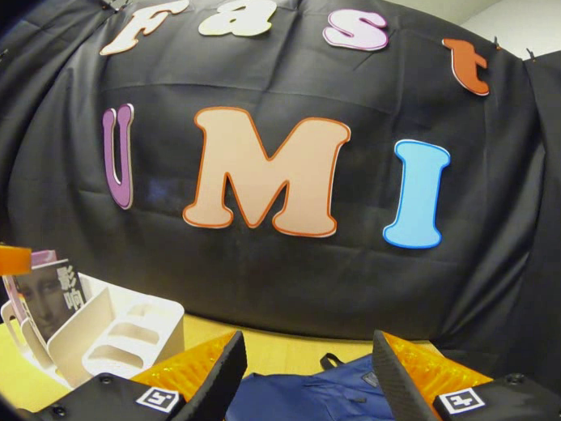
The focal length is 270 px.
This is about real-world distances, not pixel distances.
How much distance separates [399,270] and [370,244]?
0.412ft

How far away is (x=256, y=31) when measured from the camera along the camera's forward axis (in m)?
0.60

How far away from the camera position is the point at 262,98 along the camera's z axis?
23.79 inches

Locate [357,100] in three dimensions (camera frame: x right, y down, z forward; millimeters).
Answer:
(189, -328, 600)

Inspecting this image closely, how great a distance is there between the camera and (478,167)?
2.021 feet

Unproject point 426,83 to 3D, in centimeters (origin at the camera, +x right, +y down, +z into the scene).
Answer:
(41.9, -44.6, 60.5)

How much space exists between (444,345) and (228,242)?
33.23 inches

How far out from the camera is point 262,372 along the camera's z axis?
0.50m

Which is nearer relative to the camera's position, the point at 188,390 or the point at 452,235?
the point at 188,390

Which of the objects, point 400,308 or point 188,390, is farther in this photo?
point 400,308

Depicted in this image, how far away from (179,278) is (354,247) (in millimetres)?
484

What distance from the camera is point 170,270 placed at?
26.14 inches

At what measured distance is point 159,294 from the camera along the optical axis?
67.5cm

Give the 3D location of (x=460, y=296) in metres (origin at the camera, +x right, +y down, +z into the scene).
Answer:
(0.572, 0.314, 0.646)

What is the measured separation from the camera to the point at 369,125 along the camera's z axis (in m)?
0.60

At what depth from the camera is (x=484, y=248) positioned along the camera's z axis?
62.8cm

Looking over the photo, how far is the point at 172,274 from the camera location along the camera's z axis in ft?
2.18

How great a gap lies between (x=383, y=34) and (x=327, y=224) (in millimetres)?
714

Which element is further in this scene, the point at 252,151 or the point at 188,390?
the point at 252,151

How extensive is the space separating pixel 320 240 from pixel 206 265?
30.5 centimetres

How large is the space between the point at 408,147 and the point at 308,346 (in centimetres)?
68.0
